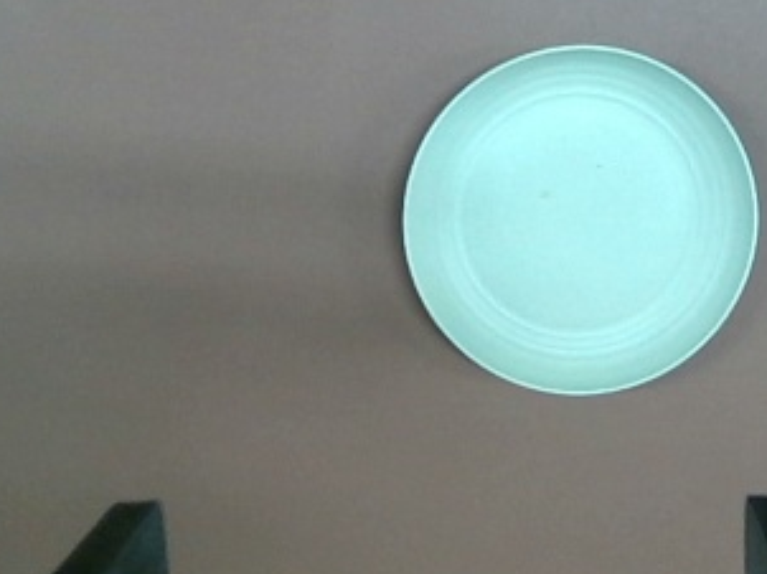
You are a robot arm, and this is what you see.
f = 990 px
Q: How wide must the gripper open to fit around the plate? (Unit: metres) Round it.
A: ~0.22 m
